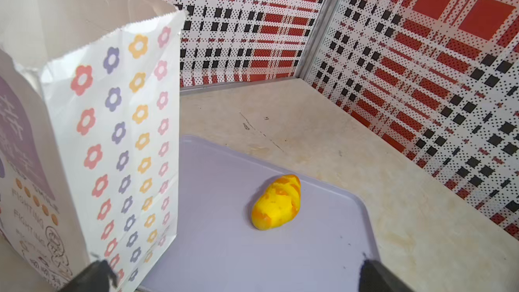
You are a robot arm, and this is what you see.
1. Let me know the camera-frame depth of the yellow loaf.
It's 40.5 centimeters away.
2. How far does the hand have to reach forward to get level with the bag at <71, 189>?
Looks like 5.5 centimeters.
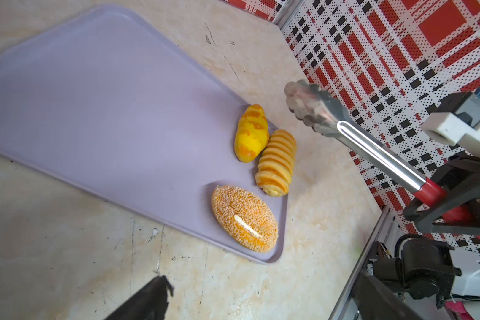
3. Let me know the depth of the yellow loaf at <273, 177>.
It's 33.2 centimeters away.
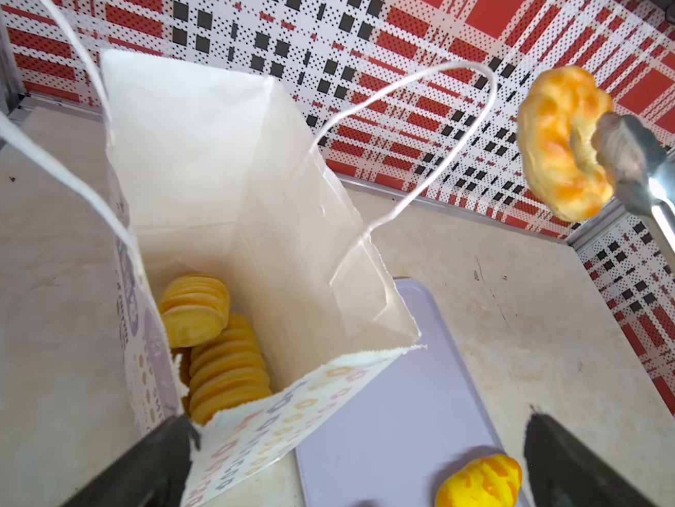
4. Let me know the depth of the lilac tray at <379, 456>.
It's 39.4 centimeters away.
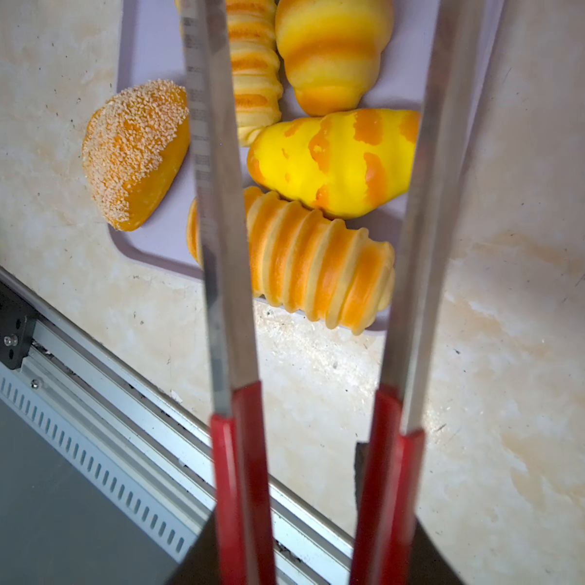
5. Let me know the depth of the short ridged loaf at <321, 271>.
It's 18.3 centimeters away.
